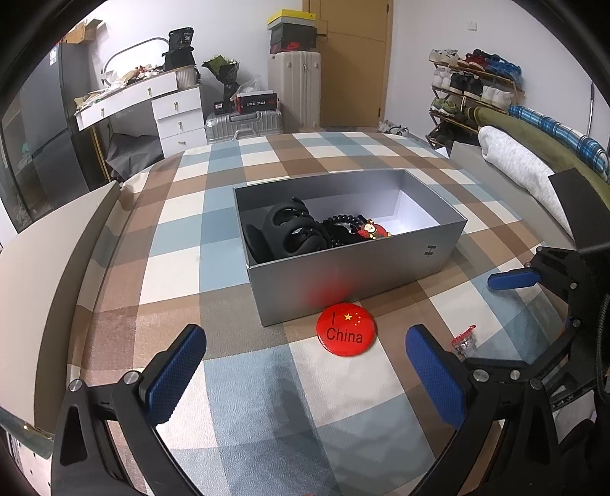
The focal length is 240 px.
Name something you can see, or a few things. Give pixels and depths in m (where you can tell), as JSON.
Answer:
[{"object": "white dresser", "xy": [168, 111], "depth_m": 1.128}, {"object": "small red charm", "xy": [370, 230], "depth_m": 0.207}, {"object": "shoe rack", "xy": [464, 95], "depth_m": 0.929}, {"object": "dark bead bracelet", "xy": [343, 223]}, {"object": "open grey box", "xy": [355, 267], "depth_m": 0.155}]

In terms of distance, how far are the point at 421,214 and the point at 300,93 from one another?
1.564 meters

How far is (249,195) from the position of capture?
0.196 metres

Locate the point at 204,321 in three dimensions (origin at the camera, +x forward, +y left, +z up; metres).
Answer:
(0.171, 0.080, -0.048)

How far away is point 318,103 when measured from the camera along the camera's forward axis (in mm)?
1420

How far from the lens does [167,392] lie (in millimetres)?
65

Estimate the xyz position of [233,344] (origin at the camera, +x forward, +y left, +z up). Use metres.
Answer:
(0.159, 0.052, -0.061)

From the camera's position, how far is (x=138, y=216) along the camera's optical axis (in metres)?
0.275

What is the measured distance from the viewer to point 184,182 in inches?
13.31

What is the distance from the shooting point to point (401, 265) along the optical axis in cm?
17.4

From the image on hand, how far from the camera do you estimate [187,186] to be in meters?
0.328

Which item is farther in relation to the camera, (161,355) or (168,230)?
(168,230)

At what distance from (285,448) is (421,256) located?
17.3 centimetres

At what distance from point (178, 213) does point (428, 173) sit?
17.12 inches

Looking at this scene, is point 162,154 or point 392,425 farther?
point 162,154

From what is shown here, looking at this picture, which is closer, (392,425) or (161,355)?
(161,355)

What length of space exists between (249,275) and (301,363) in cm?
7.3

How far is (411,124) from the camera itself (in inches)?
69.11
